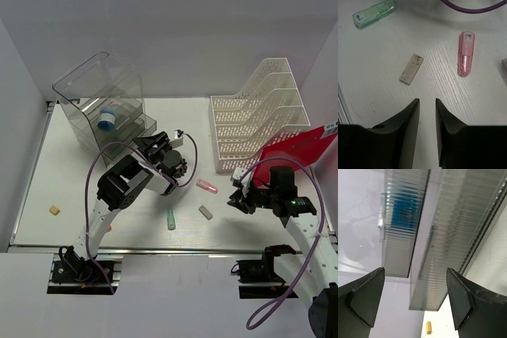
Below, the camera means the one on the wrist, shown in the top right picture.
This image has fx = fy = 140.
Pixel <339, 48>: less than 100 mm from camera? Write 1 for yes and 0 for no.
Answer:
0
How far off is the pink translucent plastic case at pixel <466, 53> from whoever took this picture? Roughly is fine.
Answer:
249 mm
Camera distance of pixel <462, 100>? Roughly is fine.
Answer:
249 mm
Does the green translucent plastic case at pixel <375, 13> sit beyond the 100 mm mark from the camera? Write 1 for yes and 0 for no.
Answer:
1
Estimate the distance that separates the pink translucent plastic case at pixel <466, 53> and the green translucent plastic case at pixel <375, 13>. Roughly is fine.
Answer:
183 mm
